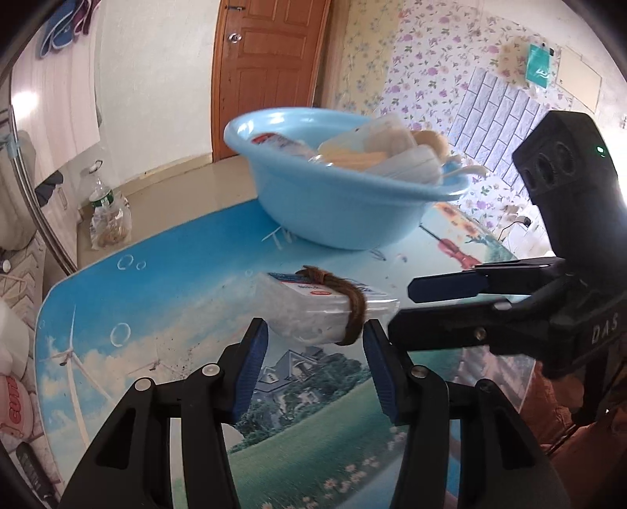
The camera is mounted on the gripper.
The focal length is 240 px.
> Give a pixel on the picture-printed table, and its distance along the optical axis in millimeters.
<165, 298>, 166 mm
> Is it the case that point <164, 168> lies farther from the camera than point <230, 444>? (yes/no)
Yes
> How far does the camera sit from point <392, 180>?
137 mm
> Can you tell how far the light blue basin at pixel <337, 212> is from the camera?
177 mm
